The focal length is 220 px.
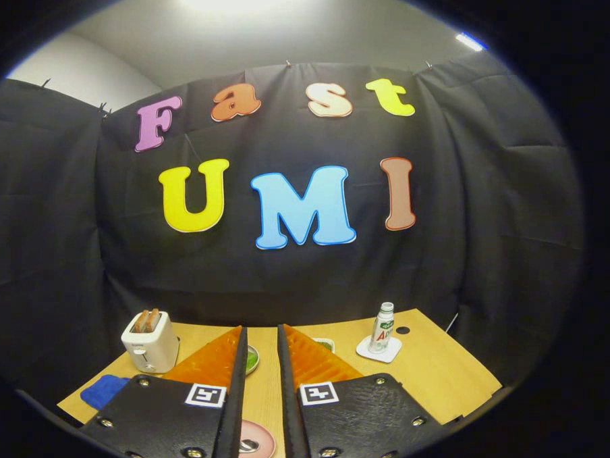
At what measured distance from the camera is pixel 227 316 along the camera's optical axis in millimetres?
805

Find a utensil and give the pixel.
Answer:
(249, 446)

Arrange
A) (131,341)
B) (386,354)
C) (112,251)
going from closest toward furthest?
(131,341) < (386,354) < (112,251)

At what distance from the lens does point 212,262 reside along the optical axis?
0.797 metres

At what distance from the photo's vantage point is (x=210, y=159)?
82.9cm

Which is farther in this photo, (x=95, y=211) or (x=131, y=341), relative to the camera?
(x=95, y=211)

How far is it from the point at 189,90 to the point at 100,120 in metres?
0.669

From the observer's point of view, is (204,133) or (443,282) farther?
(443,282)

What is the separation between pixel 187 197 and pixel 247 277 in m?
0.453

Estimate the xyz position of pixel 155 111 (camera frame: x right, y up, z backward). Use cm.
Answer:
(-75.3, 75.9, -82.4)

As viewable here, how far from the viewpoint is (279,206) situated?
2.719ft

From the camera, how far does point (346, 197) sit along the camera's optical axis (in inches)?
33.74

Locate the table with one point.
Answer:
[434, 373]

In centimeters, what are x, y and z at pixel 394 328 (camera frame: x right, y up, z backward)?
(39.0, -45.4, -77.6)

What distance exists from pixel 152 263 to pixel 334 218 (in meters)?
0.799

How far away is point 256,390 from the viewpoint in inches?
16.84

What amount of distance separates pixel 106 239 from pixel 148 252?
0.314 metres

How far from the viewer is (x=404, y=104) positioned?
0.900m

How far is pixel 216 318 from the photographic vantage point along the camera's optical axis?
0.802 meters
